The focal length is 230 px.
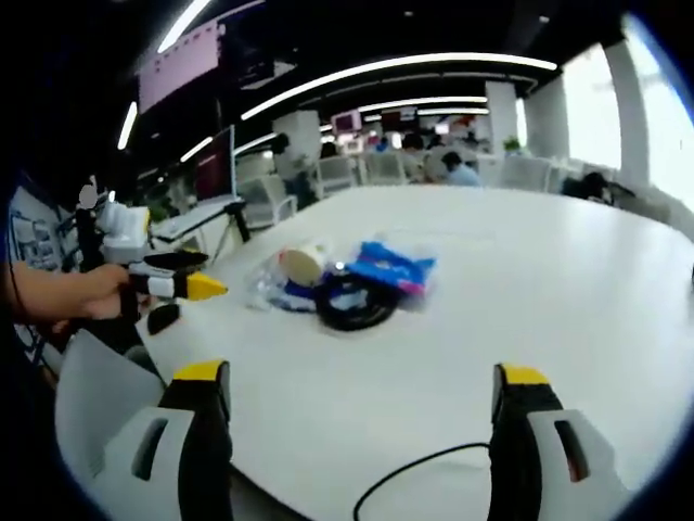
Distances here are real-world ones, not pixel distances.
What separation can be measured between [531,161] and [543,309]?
170.9 centimetres

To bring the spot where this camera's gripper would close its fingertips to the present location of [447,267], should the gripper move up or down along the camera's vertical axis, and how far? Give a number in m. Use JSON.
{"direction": "up", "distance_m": 0.049}

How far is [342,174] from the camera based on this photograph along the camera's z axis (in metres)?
2.890

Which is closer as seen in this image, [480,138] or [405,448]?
[405,448]

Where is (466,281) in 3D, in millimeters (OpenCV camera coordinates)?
(180, 29, 350)

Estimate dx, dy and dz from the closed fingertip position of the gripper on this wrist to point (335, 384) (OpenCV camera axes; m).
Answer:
(-0.035, 0.076, 0.100)

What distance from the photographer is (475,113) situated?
13.854ft

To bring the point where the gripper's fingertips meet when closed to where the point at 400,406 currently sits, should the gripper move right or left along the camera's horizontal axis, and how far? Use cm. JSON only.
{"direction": "right", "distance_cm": 3.1}

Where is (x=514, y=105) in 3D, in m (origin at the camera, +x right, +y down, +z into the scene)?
(3.543, -3.577, 3.340)

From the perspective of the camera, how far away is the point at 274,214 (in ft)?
6.851

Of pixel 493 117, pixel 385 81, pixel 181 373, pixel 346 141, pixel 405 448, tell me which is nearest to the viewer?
pixel 181 373

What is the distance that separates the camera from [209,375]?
7.9 centimetres

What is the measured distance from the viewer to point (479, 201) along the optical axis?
73.4 centimetres

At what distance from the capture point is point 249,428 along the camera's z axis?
0.179 m

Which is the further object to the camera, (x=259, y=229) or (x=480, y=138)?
(x=480, y=138)

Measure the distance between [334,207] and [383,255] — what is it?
570 millimetres

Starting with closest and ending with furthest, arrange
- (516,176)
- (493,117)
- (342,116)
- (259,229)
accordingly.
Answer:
(516,176) → (259,229) → (342,116) → (493,117)

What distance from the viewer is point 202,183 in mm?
720

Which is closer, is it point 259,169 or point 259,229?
point 259,229

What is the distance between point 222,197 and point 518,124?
579.3 cm

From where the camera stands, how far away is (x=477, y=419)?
158mm

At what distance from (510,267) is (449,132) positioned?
5.805 metres

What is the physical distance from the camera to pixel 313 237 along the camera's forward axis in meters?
0.636

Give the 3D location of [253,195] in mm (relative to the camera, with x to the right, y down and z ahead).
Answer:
(-1031, -676, 2046)

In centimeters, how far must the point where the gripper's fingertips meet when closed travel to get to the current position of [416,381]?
12.3

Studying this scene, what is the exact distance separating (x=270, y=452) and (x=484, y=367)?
240mm

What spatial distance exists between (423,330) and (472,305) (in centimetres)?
8.7
